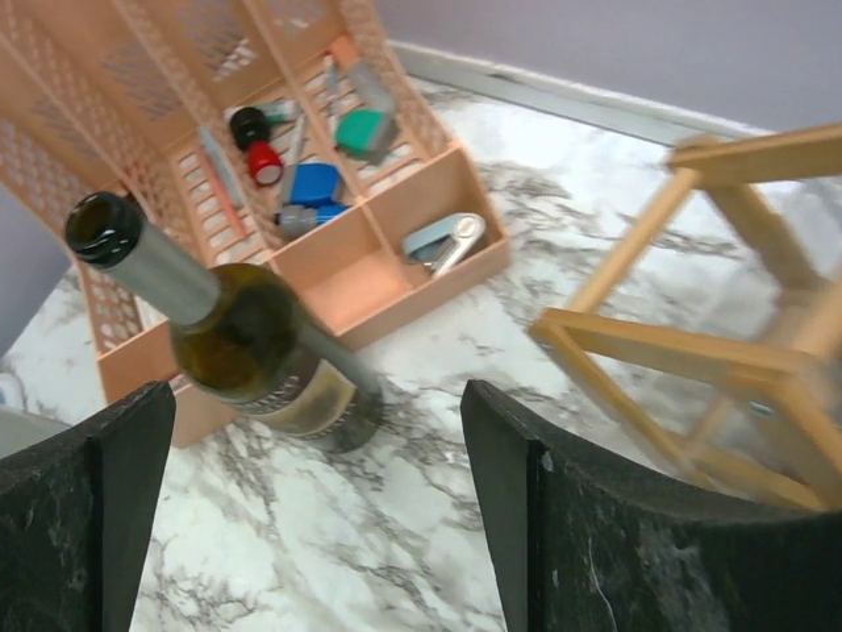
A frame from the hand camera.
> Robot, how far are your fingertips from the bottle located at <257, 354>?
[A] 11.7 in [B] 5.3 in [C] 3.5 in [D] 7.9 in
[B]
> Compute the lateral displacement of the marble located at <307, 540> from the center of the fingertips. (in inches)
0.8 in to the left.
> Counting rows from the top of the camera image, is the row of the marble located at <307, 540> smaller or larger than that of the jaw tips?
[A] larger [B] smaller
[A]
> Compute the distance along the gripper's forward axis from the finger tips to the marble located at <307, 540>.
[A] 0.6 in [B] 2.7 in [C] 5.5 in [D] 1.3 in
[B]
